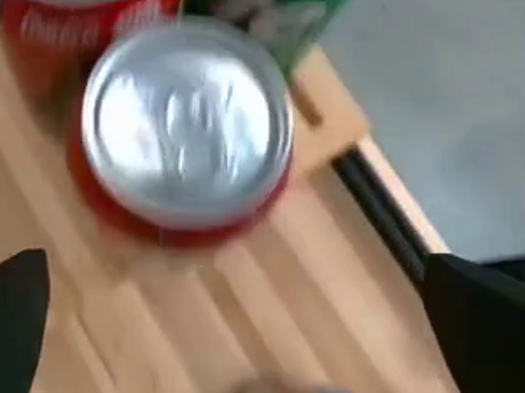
Question: What width must the gripper clear to close on the silver can seen at (182, 107)?
Answer: 5.4cm.

Question: How far away from the viewer does the silver can seen at (182, 107) sit?
Answer: 14.3cm.

